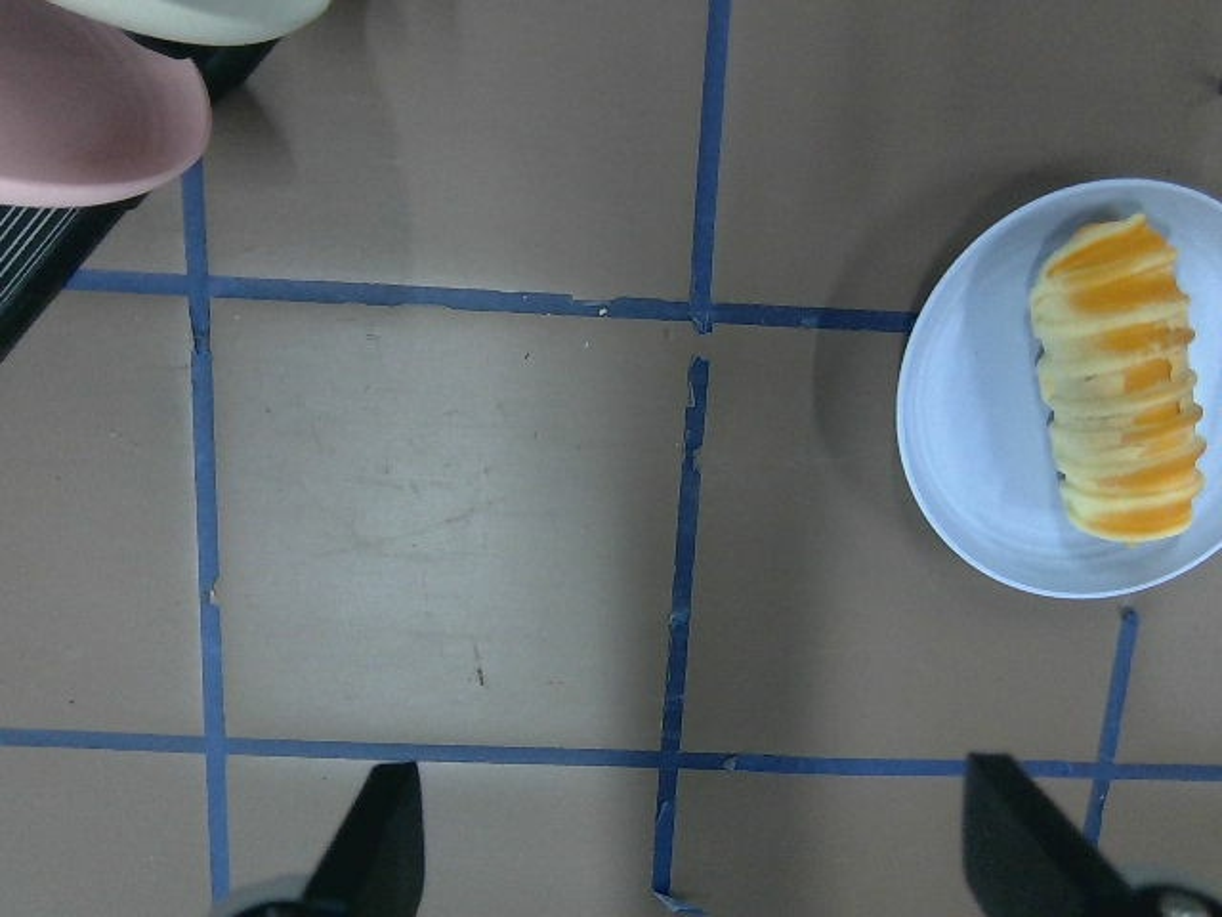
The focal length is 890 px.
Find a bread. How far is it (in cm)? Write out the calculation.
Position in the image: (1110, 304)
Endpoints: (1099, 225), (1137, 541)
Span in pixels = sqrt((1137 - 1099)^2 + (541 - 225)^2) = 318 px
Actual span ≈ 14.8 cm
Depth = focal length * actual span / span in pixels = 890 * 14.8 / 318 = 41.4 cm
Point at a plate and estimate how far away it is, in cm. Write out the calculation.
Position in the image: (969, 409)
Endpoints: (1059, 191), (1059, 597)
Span in pixels = 597 - 191 = 406 px
Actual span ≈ 19.6 cm
Depth = focal length * actual span / span in pixels = 890 * 19.6 / 406 = 43.0 cm
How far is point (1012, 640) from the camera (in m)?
0.473
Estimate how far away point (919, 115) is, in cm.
41.4
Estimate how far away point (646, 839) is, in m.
0.490
